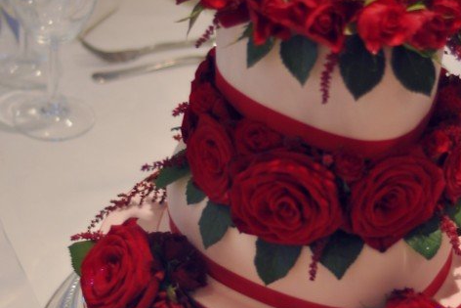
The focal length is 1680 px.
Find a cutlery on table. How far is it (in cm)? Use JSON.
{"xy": [136, 51], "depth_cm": 150.2}
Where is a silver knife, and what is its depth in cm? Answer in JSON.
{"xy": [146, 67], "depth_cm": 149.3}
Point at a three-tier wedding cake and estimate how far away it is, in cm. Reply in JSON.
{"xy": [325, 166], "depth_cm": 107.7}
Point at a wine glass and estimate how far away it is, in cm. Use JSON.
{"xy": [52, 17], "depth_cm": 137.1}
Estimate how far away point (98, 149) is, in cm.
141.5
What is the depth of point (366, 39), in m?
1.024
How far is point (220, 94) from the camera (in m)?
1.119
